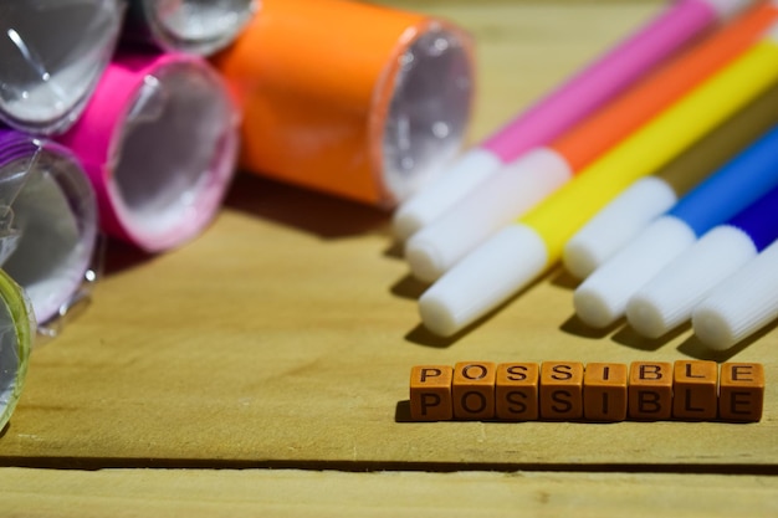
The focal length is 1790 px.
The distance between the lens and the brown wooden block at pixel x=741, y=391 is 0.30 m.
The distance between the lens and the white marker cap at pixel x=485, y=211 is 0.35 m.
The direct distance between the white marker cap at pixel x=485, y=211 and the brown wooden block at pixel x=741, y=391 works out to 0.07 m.
